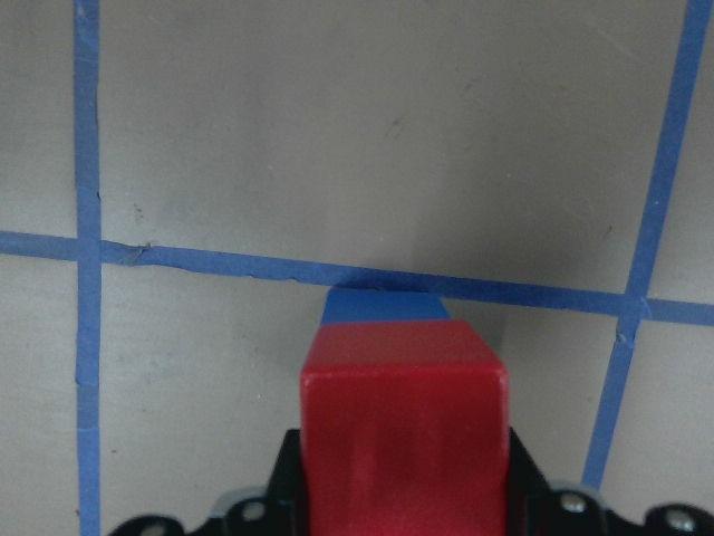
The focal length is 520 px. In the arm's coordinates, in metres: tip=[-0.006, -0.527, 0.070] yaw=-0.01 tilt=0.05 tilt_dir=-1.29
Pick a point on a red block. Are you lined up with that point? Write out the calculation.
Red block: pixel (402, 423)
Where the gripper would land: (397, 454)
Error right in the image ≈ -0.001 m
Error up in the image ≈ 0.022 m
Image right, in the arm's axes = (cos(yaw), sin(yaw)) = (cos(-0.01), sin(-0.01)) = (1.000, -0.010)
Image up, in the arm's axes = (-sin(yaw), cos(yaw)) = (0.010, 1.000)
Move = error right * image right + error up * image up = -0.001 * (1.000, -0.010) + 0.022 * (0.010, 1.000) = (-0.001, 0.022) m
Target = tip + move = (-0.006, -0.527) + (-0.001, 0.022) = (-0.007, -0.505) m
Distance to move = sqrt((-0.001)^2 + 0.022^2) = 0.022 m
Lined up (within 0.02 m)? 0.022 >= 0.02, so no
